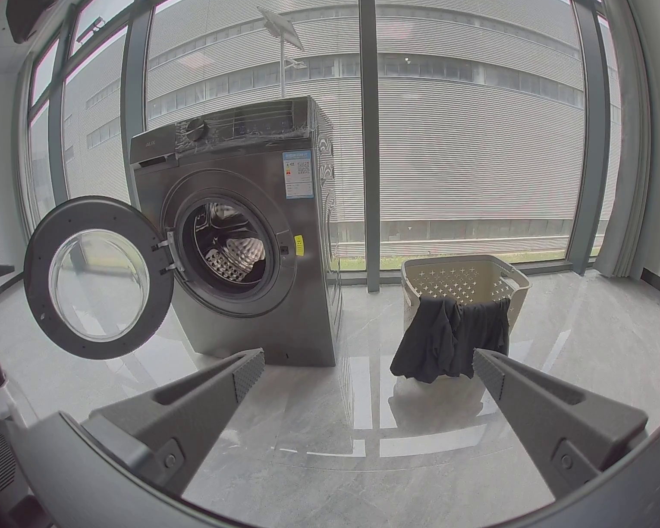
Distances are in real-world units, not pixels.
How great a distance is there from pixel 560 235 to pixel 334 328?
1.629 metres

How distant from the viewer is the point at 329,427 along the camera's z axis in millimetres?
586

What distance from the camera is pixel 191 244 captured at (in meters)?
0.674

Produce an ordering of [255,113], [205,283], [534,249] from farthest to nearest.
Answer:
[534,249] → [205,283] → [255,113]

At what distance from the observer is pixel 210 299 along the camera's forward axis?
71.1 centimetres

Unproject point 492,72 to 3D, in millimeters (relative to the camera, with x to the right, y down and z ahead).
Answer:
(818, -990, 717)

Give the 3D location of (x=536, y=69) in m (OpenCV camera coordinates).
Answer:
(1.128, -1.077, 0.630)

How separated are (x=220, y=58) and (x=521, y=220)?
6.695ft

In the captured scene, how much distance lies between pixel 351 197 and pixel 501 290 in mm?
809

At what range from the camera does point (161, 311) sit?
2.073 feet

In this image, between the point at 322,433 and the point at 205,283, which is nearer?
the point at 322,433

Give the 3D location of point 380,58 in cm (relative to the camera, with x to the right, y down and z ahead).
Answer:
(21.0, -98.1, 79.4)

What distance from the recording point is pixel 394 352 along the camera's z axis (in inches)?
32.30

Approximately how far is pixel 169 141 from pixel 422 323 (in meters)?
0.821

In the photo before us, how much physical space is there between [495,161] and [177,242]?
1480 millimetres

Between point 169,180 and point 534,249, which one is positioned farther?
point 534,249

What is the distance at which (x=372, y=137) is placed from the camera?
874 millimetres

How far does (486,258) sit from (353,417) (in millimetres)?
706

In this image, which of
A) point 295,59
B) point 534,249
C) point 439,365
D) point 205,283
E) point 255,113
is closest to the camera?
point 255,113

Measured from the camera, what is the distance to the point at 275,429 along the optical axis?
0.591m

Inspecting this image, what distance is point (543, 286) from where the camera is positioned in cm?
98.7

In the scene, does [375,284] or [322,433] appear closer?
[322,433]

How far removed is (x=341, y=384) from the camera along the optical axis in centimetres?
72.1
